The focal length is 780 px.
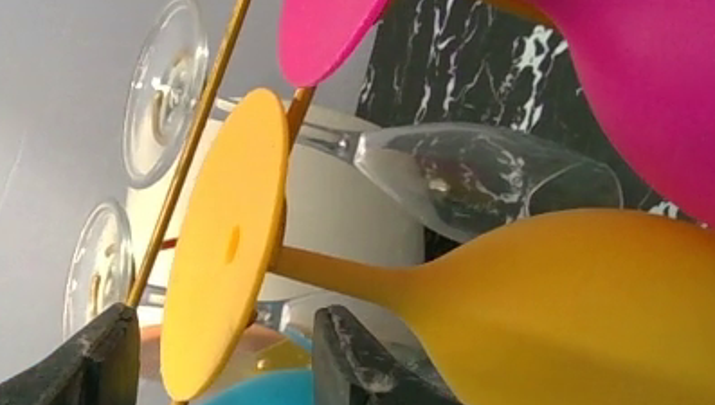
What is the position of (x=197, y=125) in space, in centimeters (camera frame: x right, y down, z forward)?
(-5.3, -2.5, 25.3)

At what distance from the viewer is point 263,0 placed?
798 millimetres

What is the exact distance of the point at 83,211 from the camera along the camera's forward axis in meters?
0.740

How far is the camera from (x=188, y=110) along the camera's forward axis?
26.4cm

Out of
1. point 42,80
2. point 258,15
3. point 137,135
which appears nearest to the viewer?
point 137,135

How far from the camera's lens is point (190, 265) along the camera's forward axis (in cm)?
18.7

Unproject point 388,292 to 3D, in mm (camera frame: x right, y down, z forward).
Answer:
(7, 21, 187)

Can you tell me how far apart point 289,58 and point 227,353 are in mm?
68

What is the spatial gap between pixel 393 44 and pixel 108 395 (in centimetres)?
72.1

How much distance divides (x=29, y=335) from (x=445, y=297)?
2.124 ft

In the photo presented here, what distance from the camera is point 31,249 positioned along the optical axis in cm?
72.0

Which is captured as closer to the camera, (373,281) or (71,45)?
(373,281)

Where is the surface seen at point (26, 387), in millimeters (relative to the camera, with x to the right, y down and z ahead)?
(-42, 24, 94)

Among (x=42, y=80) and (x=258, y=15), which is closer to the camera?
(x=42, y=80)

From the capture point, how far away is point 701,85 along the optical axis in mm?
185

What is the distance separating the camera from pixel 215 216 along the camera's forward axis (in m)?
0.183

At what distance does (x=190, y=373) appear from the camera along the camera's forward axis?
0.167 metres

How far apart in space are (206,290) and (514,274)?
7.5 centimetres

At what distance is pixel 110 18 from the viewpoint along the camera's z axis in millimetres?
727

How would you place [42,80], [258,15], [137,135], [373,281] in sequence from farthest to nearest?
[258,15], [42,80], [137,135], [373,281]

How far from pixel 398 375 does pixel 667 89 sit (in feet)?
0.381

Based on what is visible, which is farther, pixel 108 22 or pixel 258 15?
pixel 258 15

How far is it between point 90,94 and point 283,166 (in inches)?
24.51
